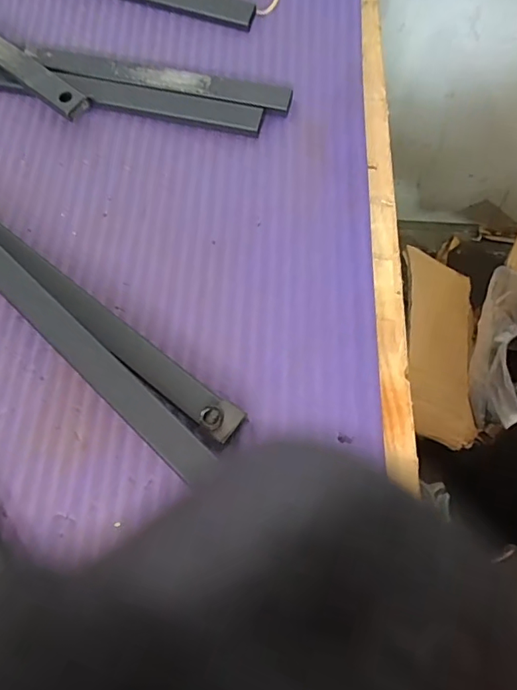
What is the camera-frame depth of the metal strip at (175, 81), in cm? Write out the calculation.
Edge pixels: (28, 52), (291, 101)
Actual span parallel to the image plane ≈ 20.4 cm
Apparent span = √((291 - 28)² + (101 - 52)²) = 268 px
Focal length ≈ 510 px
Distance = focal length · actual span / apparent span = 510 · 20.4 / 268 = 38.8 cm
